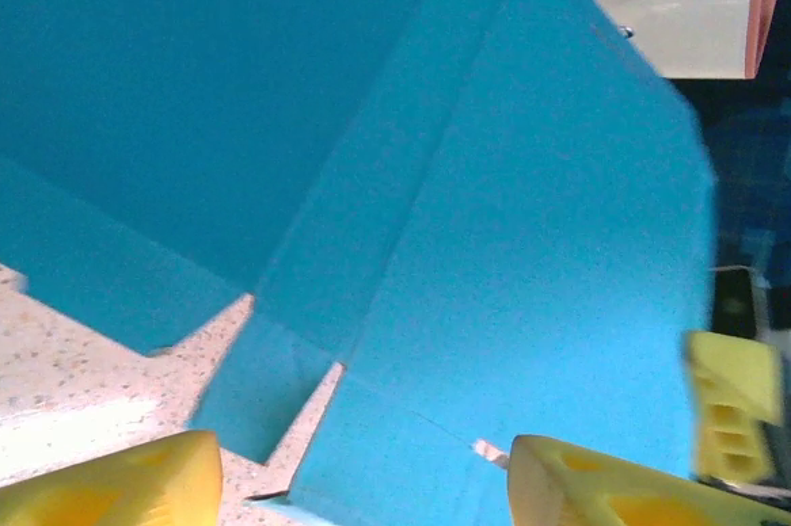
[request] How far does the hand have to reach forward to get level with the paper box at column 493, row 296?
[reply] 0.06 metres along the approach axis.
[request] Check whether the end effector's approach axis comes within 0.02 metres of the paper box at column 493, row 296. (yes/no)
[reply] no
